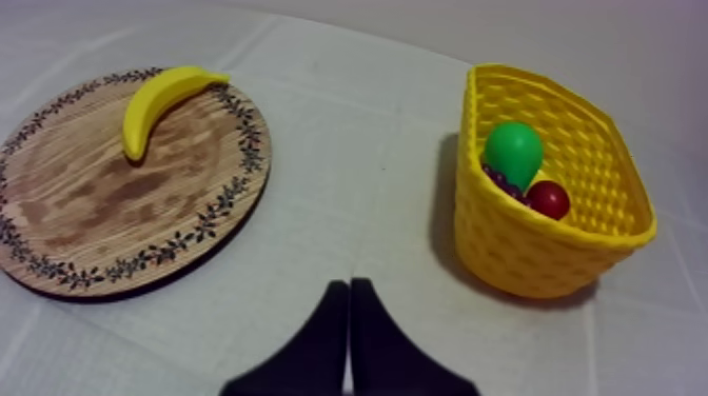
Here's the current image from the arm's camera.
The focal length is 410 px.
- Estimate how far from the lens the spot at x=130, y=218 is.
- 29.8 centimeters
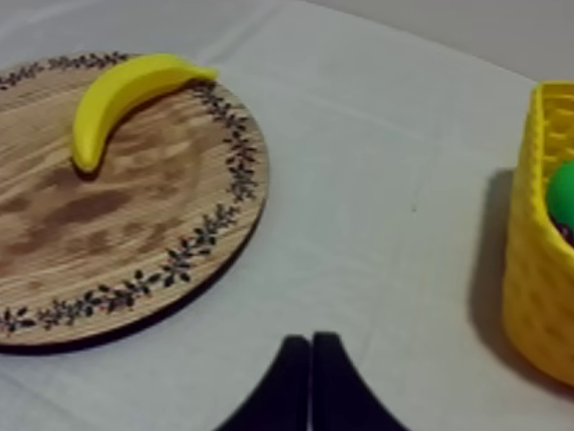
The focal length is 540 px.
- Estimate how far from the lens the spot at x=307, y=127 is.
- 44.7 centimeters
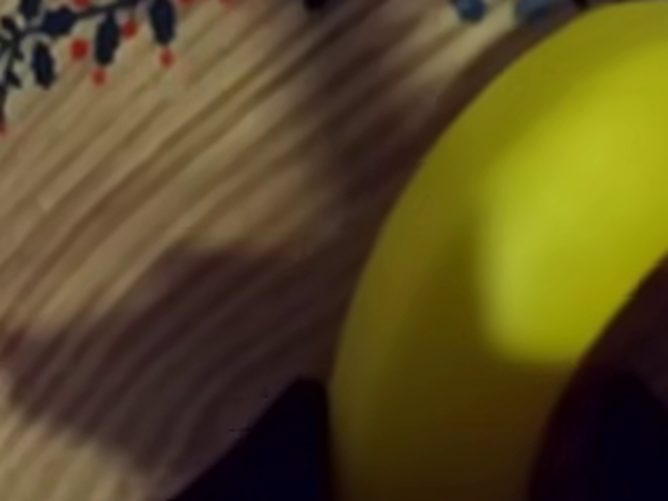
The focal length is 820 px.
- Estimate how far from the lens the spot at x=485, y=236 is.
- 9.3 centimeters
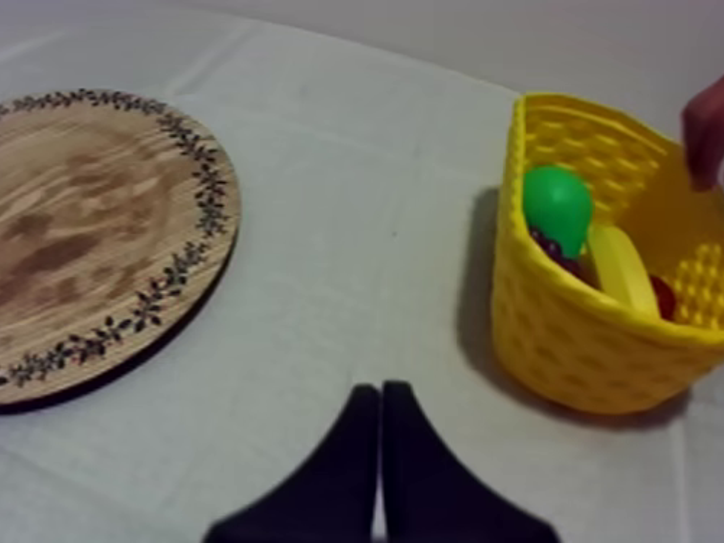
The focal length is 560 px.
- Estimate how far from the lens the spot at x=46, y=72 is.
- 46.7 centimeters
